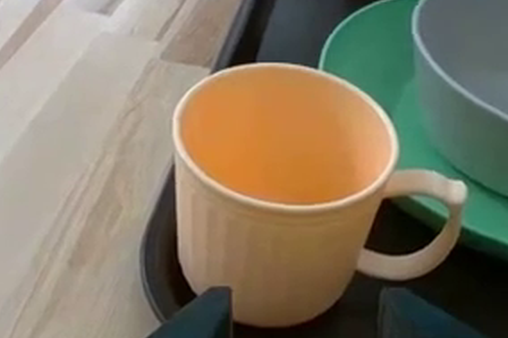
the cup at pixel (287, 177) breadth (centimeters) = 11
